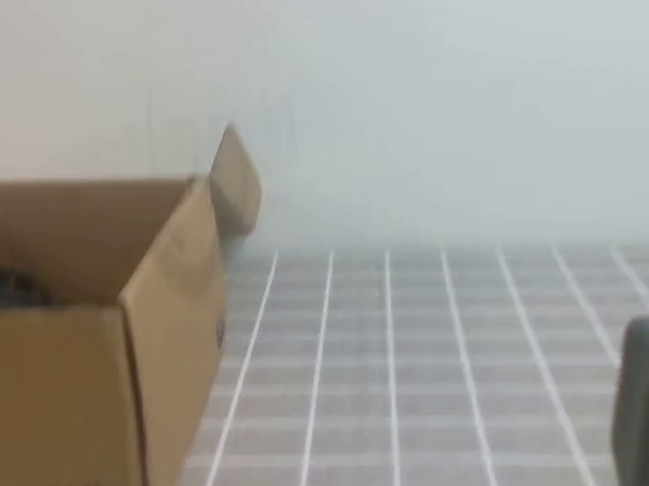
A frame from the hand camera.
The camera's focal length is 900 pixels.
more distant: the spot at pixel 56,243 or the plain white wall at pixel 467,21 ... The plain white wall at pixel 467,21.
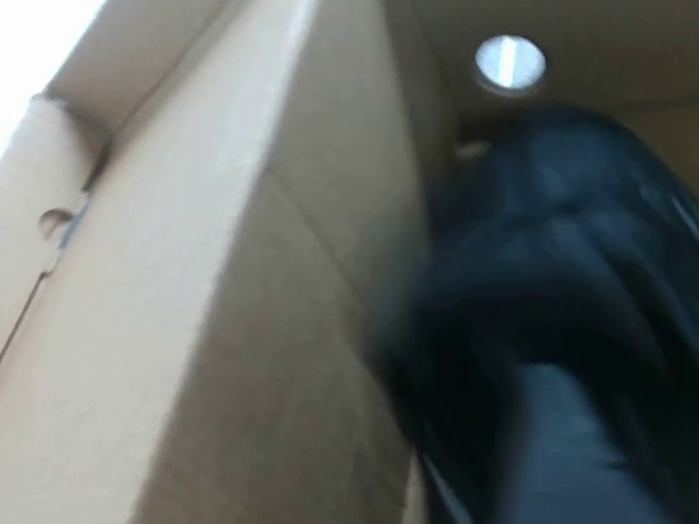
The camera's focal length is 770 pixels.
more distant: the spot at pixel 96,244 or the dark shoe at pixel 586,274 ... The spot at pixel 96,244.
